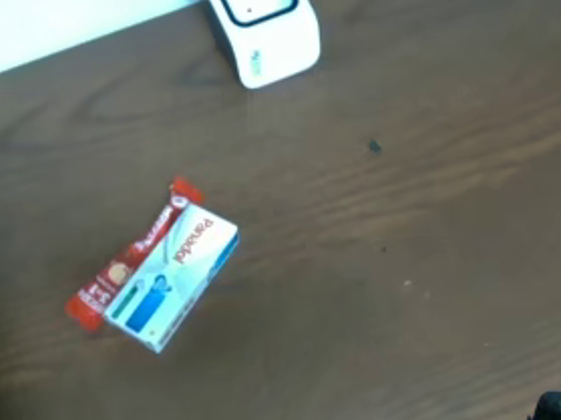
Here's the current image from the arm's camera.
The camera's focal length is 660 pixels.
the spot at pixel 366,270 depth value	55 cm
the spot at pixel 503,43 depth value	68 cm
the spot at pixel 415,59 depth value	67 cm
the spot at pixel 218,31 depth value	71 cm
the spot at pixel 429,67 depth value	67 cm
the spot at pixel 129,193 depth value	60 cm
